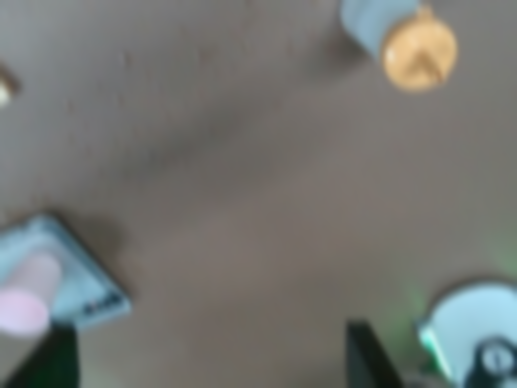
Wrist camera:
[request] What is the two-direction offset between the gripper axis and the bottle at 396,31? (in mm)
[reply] right 127 mm, up 137 mm
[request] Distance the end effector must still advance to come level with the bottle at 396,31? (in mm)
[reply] 188 mm
